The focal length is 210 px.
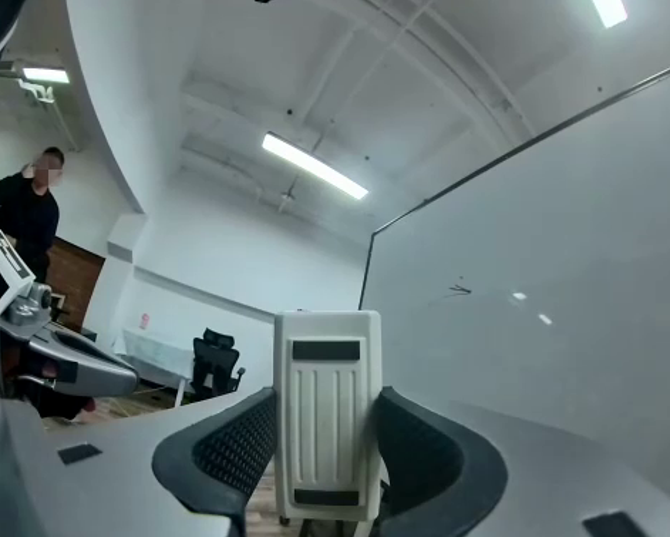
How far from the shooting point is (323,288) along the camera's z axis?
11.005 feet

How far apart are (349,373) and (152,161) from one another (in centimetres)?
340.4

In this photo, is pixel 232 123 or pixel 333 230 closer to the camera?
pixel 232 123

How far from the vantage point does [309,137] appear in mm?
2376

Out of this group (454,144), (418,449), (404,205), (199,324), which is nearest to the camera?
(418,449)

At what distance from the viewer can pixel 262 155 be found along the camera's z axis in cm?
268.0

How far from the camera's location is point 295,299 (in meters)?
3.110

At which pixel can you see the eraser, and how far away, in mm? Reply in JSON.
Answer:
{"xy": [326, 408], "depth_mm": 85}

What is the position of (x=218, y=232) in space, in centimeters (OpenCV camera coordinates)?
(-168.5, -52.6, 288.0)

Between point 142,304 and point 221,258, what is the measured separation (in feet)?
4.144

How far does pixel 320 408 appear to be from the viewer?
85mm

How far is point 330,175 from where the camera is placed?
7.024ft

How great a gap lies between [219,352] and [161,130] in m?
2.746

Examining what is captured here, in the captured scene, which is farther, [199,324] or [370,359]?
[199,324]

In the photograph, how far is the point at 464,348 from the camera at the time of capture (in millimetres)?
429

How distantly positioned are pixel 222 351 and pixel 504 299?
7.706 feet

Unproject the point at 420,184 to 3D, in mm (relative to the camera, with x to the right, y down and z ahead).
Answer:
(1168, -1163, 2746)

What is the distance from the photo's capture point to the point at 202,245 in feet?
9.015
